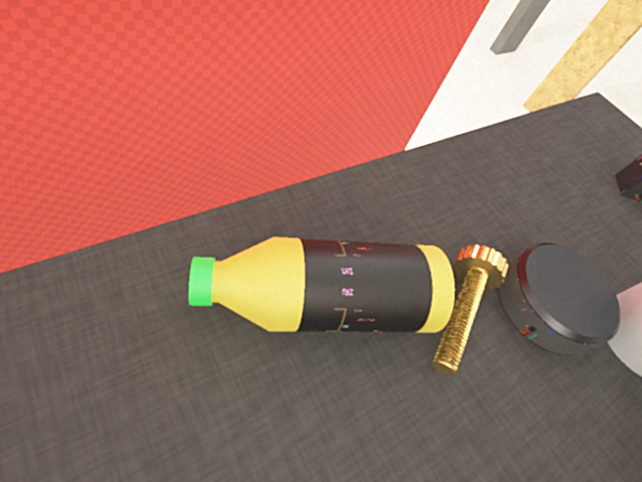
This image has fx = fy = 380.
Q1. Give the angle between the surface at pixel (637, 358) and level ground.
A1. ~88 degrees

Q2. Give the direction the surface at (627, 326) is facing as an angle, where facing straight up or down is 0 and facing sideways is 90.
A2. ~88 degrees

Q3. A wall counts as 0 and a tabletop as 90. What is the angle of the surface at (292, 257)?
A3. ~82 degrees

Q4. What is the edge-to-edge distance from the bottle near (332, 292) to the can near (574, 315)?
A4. ~7.6 cm

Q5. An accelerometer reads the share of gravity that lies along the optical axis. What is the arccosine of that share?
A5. ~34 degrees

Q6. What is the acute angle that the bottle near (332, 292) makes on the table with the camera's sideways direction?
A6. ~4 degrees

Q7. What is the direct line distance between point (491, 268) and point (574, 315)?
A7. ~6.6 cm

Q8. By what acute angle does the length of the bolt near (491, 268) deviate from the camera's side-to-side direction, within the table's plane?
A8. ~60 degrees

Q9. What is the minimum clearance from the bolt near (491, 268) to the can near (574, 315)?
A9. ~0.4 cm

